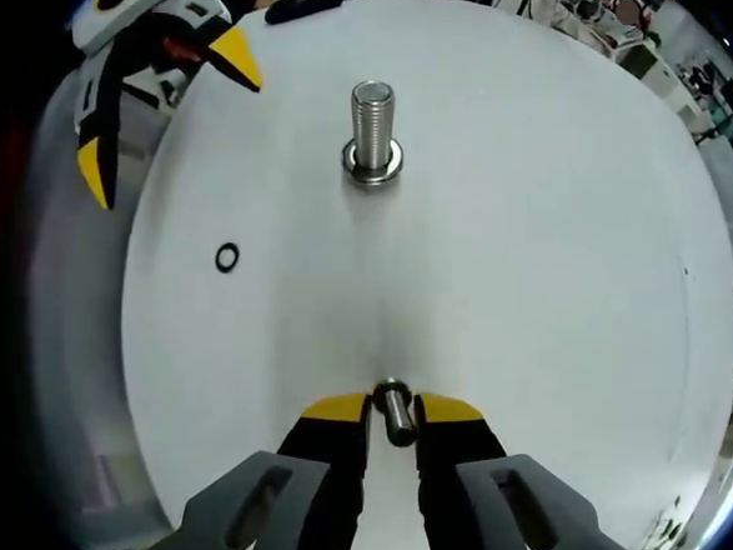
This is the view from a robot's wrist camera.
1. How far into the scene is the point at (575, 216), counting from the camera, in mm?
The point at (575, 216) sits about 150 mm away.
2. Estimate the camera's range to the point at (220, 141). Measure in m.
Maybe 0.173 m.
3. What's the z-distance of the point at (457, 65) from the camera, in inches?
7.3 in or so.
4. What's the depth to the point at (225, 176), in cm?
It's about 16.5 cm away.
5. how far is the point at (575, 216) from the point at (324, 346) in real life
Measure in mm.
It comes to 197 mm.
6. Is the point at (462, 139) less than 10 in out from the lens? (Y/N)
Y
